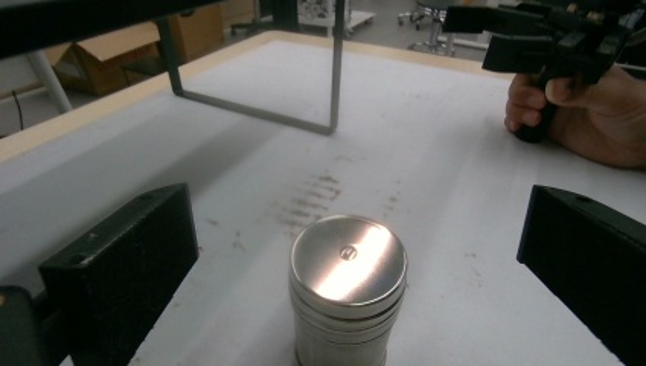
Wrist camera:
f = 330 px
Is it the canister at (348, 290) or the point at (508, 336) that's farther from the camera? The point at (508, 336)
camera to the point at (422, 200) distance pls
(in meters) 0.252 meters
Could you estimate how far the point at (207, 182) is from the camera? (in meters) 0.267 meters
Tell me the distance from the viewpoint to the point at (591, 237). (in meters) 0.069 meters
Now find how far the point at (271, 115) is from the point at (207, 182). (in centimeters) 11.7 centimeters
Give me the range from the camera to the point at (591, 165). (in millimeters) 290 millimeters
